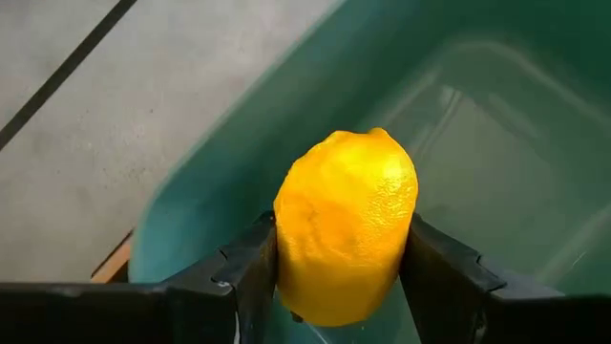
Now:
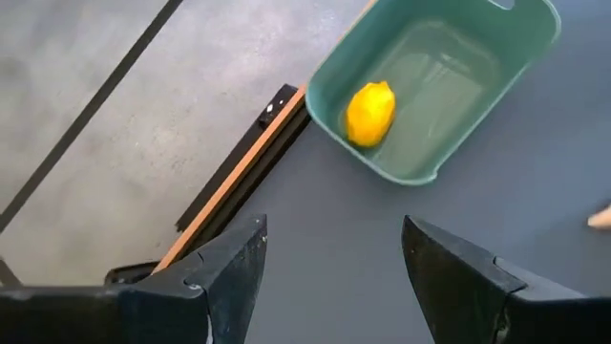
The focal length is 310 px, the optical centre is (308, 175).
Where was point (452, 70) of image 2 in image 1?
[530, 145]
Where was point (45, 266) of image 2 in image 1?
out of view
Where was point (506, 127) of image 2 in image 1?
out of view
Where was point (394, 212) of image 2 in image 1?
out of view
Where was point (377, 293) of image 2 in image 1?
out of view
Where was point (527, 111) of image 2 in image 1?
out of view
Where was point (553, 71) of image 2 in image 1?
out of view
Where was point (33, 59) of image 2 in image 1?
out of view
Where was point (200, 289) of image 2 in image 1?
on the gripper
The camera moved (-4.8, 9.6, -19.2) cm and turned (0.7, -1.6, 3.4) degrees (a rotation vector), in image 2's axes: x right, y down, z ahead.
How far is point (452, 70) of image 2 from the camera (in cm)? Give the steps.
Same point in image 1: (530, 145)
Lens distortion: small
Corrected for the turn = (530, 145) rotated by (-0.7, 1.6, -3.4) degrees = (541, 135)
Parallax in x = 541 − 452 = 89 px
Pixels from centre = 541 − 308 = 233 px
Depth = (focal length × move right − pixels from centre × move ahead) / parallax = (310 × (-4.8) − 233 × (-19.2)) / 89 = (-1488 − (-4473.6)) / 89 = 2985.6 / 89 = 33.5 cm
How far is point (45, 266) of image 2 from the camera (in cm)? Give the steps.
Same point in image 1: out of view, so can't triangulate
Depth ≈ 137.7 cm
